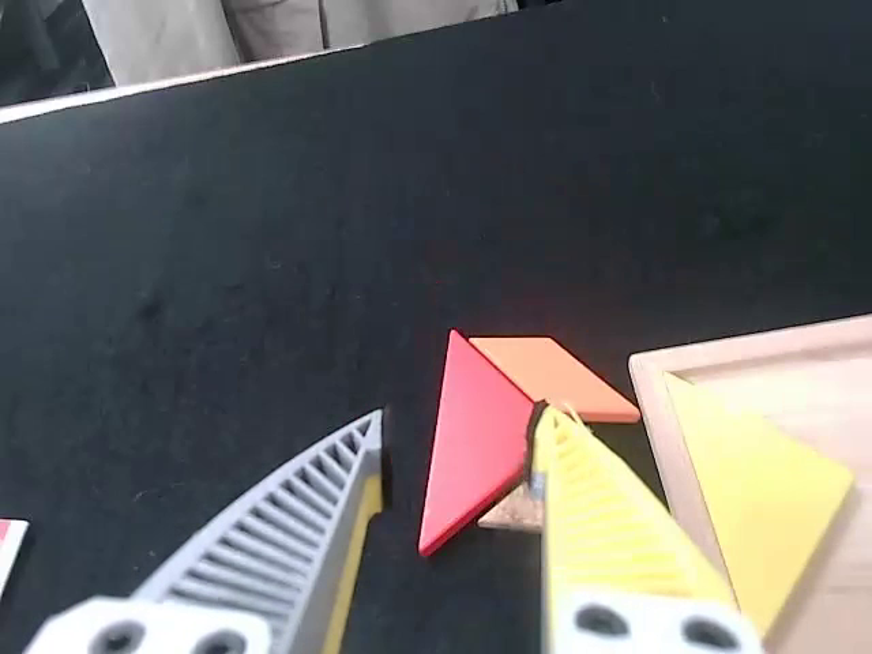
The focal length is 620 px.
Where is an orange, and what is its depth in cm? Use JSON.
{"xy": [552, 375], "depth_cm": 24.4}
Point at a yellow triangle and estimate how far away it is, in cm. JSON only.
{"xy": [756, 492], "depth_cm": 20.9}
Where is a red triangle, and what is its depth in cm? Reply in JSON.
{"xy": [470, 451], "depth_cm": 22.8}
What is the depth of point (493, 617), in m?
0.204
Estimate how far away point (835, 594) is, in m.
0.189
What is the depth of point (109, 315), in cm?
31.4
